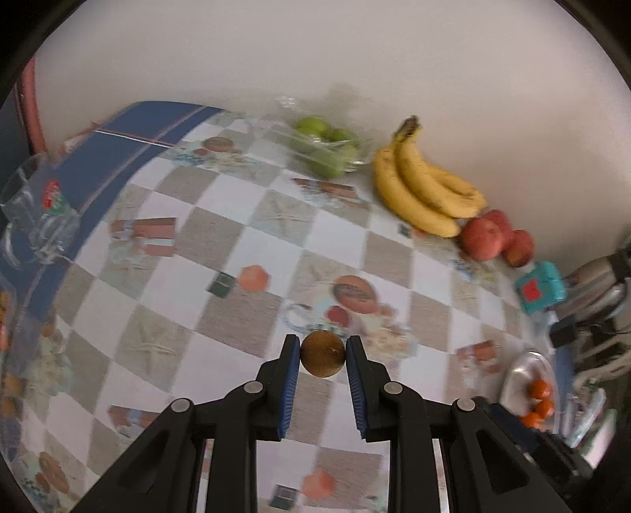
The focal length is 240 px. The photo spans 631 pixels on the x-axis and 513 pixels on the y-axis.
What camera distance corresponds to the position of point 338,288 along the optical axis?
250 mm

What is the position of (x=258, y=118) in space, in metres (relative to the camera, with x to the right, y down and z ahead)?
(-0.102, -0.266, 0.334)

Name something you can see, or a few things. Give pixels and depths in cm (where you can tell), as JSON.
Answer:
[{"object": "clear pack", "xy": [329, 148]}, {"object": "desk", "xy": [221, 205], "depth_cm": 25.1}, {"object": "small round brown fruit", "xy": [323, 353], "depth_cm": 11.5}, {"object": "metal bowl", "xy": [525, 369]}]

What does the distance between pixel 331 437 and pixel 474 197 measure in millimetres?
399

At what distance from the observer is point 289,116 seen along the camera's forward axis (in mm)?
344

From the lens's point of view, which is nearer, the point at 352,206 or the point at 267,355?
the point at 267,355

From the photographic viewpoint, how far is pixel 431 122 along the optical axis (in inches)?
12.58

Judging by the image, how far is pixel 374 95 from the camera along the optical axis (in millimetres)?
313

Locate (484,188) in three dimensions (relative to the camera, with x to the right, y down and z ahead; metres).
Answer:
(0.327, -0.177, 0.378)

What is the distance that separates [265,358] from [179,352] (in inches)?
3.04

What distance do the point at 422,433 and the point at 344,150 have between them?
32.3 centimetres

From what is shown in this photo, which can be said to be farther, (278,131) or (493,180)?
(493,180)

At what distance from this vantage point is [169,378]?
16.3 centimetres

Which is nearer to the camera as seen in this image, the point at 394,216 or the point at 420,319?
the point at 420,319

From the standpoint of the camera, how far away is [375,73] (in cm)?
28.1

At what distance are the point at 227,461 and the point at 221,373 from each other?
0.155 m

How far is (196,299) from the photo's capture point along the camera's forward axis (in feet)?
0.665

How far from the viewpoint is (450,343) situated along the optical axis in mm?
257
